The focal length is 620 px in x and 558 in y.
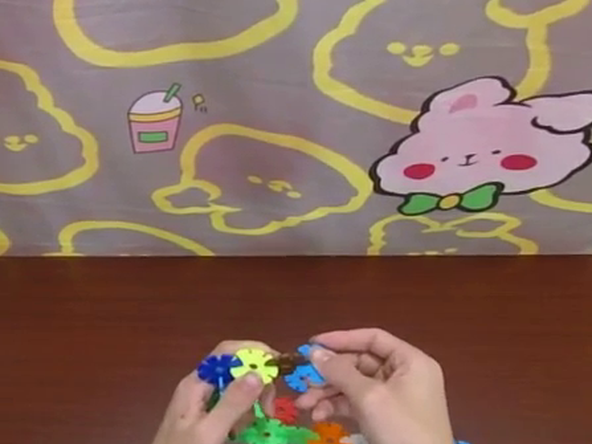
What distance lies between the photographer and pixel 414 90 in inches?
23.54

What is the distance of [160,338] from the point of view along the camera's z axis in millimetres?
711

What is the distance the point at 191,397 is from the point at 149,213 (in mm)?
339

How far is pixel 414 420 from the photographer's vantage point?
1.295 feet

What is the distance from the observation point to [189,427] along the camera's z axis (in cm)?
40.2

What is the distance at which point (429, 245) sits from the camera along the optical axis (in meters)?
0.79

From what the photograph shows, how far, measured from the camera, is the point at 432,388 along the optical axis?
413 mm

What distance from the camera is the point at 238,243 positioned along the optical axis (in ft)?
2.56

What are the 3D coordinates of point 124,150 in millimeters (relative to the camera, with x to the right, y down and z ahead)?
(-174, -83, 627)

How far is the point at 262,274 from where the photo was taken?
0.79 m

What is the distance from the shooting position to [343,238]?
772 mm

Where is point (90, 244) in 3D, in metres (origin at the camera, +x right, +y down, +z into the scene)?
(-0.258, 0.030, 0.759)

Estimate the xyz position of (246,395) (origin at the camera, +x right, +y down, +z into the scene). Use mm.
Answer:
(-32, 125, 404)
